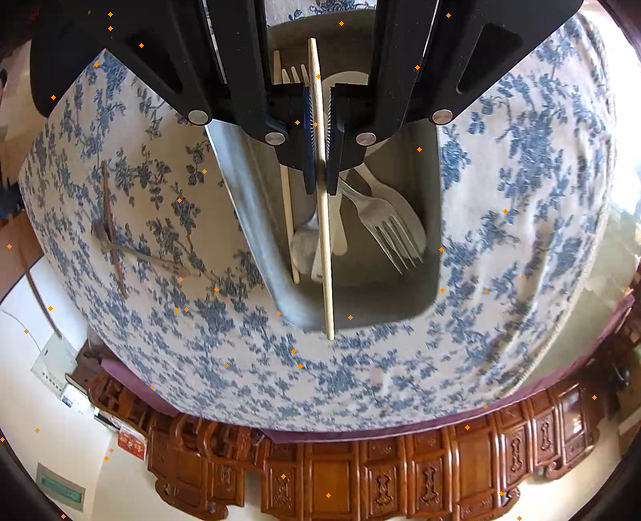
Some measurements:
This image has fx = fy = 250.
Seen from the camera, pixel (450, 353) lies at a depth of 29.5 cm.
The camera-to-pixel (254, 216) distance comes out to 16.5 cm.
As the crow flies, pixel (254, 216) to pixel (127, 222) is 17.6 cm.
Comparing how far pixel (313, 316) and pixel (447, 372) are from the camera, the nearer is pixel (313, 316).
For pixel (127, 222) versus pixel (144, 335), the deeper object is pixel (144, 335).
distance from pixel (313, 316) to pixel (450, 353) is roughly 23.3 cm
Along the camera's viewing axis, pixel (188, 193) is 19.2 cm out.
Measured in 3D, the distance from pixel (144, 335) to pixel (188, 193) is 31.2 cm.
